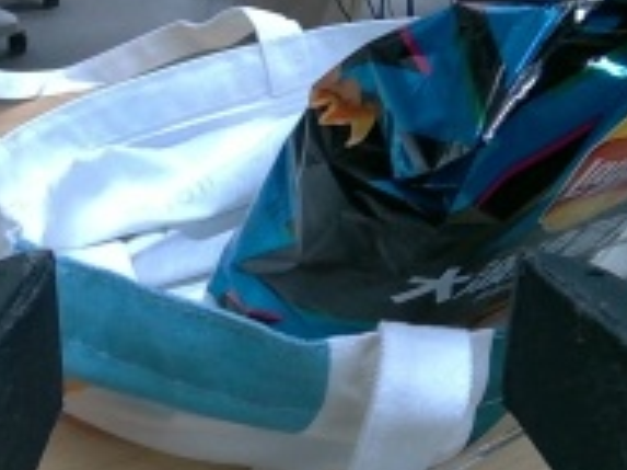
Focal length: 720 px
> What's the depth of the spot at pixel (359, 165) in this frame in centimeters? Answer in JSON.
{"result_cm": 21.4}
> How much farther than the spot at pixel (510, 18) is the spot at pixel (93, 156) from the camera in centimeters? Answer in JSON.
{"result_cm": 15.9}
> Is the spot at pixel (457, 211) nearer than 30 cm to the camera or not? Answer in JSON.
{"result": true}
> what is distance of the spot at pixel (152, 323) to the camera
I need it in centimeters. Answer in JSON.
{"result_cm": 18.1}
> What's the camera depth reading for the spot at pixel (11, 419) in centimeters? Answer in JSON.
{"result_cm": 7.7}
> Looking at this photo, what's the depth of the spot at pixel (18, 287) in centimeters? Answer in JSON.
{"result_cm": 8.4}
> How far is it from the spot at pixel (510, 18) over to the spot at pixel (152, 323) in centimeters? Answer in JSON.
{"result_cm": 11.2}
